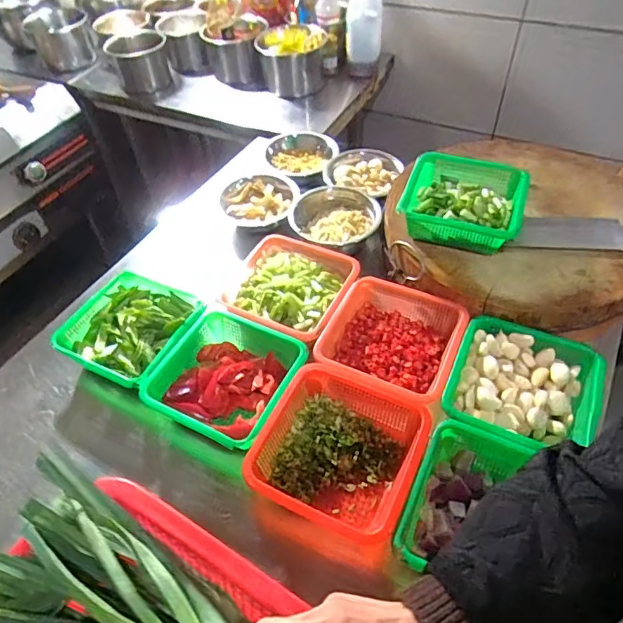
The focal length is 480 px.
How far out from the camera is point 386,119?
151.8 centimetres

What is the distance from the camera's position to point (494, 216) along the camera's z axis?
0.70 m

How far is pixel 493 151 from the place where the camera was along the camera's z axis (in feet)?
2.85

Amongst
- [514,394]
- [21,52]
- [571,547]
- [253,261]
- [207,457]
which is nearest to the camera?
[571,547]

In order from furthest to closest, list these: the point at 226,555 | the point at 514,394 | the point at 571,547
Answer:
the point at 514,394 → the point at 226,555 → the point at 571,547

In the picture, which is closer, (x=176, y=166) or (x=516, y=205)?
(x=516, y=205)

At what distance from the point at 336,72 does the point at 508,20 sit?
16.71 inches

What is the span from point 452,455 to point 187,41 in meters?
1.22

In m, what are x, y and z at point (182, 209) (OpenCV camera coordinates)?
(-0.349, -0.275, 1.300)

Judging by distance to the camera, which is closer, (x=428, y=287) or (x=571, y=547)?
(x=571, y=547)

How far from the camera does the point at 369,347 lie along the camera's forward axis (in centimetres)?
67.6

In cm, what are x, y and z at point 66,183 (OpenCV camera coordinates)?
(-71.8, -37.5, 141.2)

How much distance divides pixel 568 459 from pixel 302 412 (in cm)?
33.6

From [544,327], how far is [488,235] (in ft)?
0.49

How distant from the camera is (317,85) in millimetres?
1243

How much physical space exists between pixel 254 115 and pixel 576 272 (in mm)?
923

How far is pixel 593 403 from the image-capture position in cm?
57.6

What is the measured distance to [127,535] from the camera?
1.363 ft

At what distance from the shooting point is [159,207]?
1703 mm

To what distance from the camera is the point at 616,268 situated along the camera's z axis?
681 mm

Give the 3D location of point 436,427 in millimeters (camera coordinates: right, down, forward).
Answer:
(147, 136, 567)

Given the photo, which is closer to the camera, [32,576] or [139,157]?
[32,576]

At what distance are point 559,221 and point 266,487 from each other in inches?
23.22
